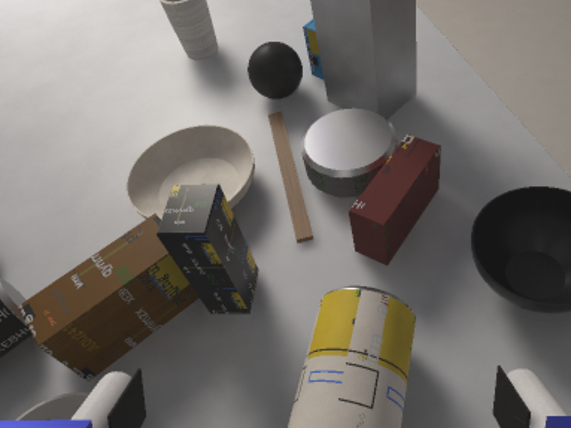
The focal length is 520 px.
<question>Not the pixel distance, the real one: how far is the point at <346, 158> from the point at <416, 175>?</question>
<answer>Around 7 centimeters</answer>
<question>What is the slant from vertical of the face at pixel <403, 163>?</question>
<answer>Around 90 deg</answer>
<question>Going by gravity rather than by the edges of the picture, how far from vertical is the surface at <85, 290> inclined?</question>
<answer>Around 90 deg</answer>
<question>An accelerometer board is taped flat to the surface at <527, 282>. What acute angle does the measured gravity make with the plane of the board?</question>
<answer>Around 90 deg</answer>
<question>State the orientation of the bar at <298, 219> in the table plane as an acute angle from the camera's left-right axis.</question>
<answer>Around 81 deg</answer>
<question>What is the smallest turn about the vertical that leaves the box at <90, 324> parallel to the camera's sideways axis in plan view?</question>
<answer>Around 38 deg</answer>
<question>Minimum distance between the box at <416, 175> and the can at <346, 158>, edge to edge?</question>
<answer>Around 1 centimeter</answer>
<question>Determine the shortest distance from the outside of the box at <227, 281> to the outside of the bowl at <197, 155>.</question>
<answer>Around 4 centimeters</answer>
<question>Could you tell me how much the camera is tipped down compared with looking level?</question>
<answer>Around 49 deg</answer>
